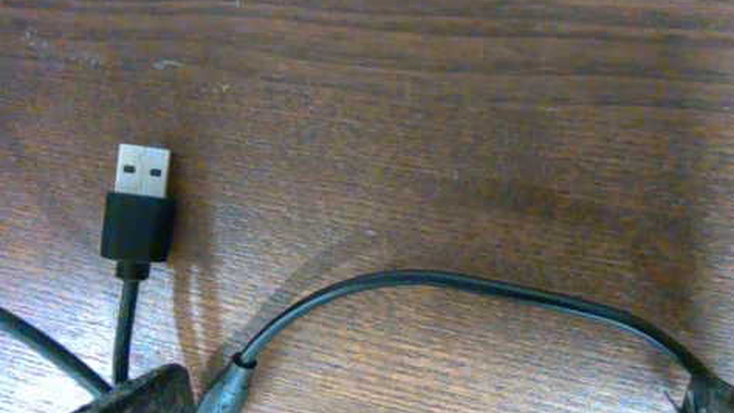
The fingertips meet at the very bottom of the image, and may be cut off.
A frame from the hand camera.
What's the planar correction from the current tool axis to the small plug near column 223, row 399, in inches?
left: 2, down: 1
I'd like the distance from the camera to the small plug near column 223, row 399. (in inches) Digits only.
5
